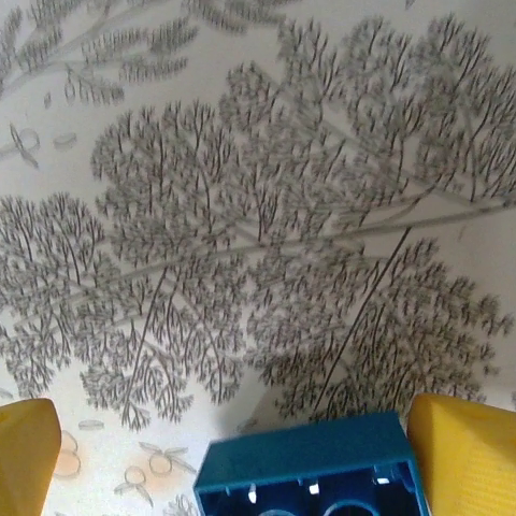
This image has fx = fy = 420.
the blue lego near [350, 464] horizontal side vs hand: right
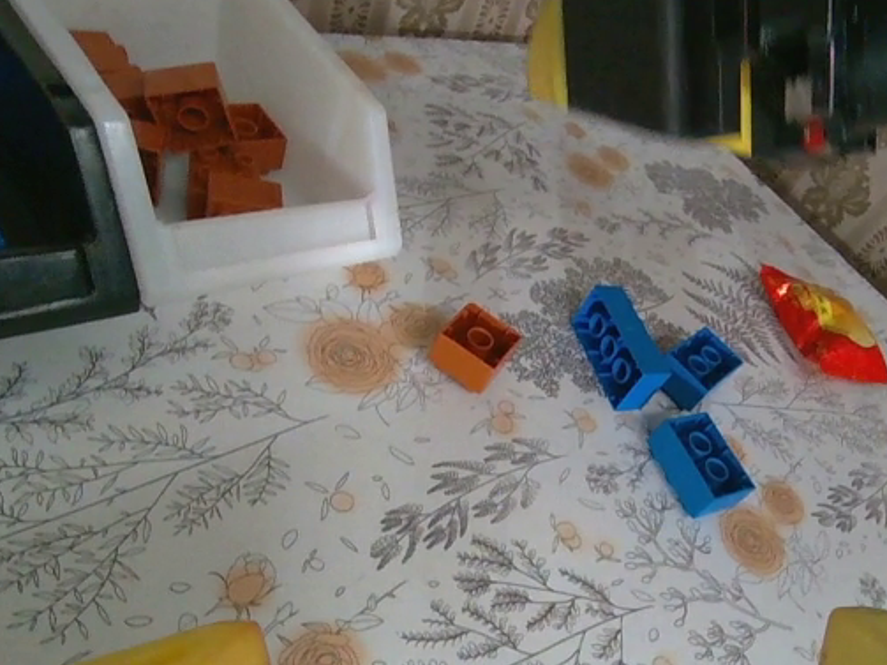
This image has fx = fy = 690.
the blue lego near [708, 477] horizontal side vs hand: right
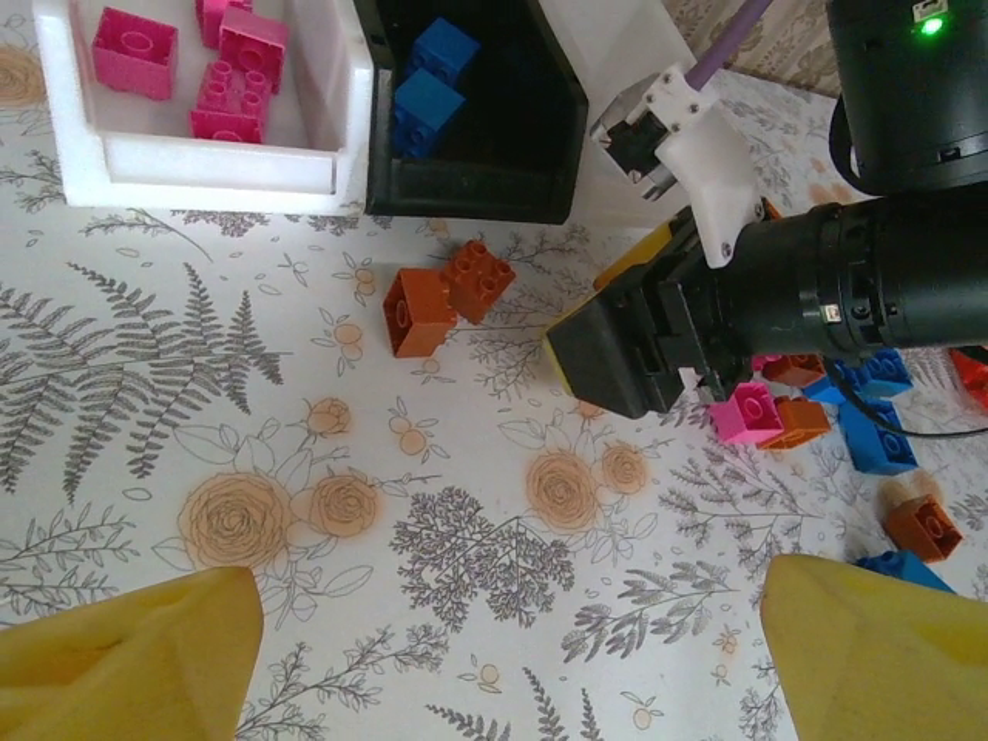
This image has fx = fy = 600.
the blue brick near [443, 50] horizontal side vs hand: left
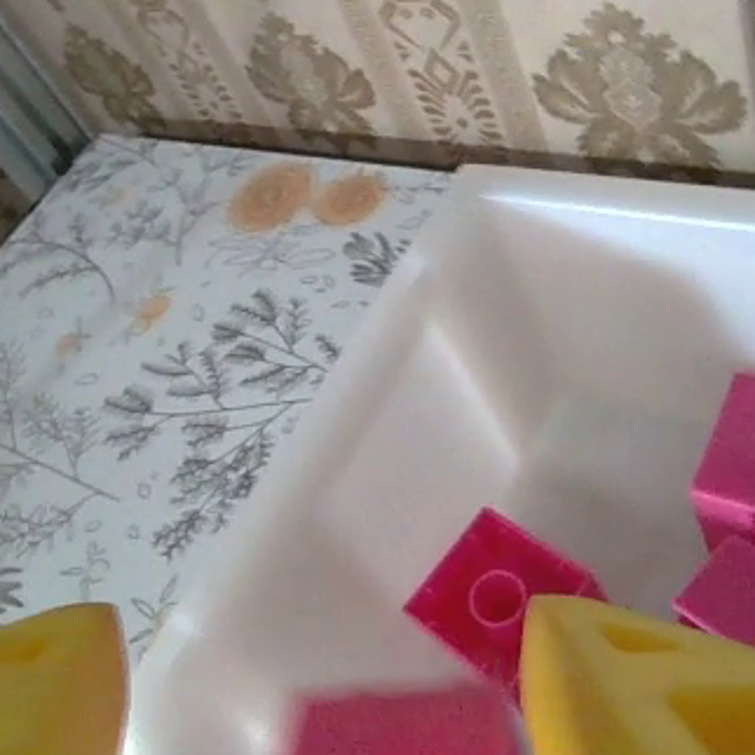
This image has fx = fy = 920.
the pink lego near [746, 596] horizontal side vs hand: right
